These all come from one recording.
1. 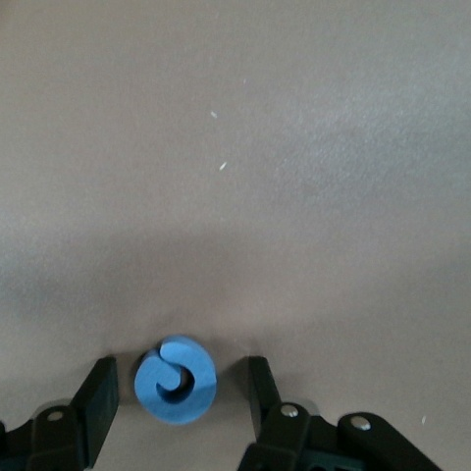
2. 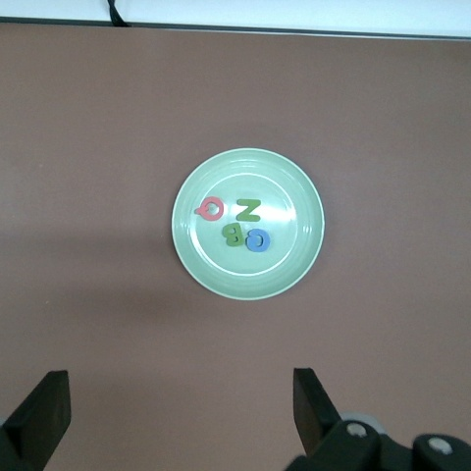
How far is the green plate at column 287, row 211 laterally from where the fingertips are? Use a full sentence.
The arm's lateral step to align the jaws with the green plate at column 287, row 211 is 12.2 cm right.
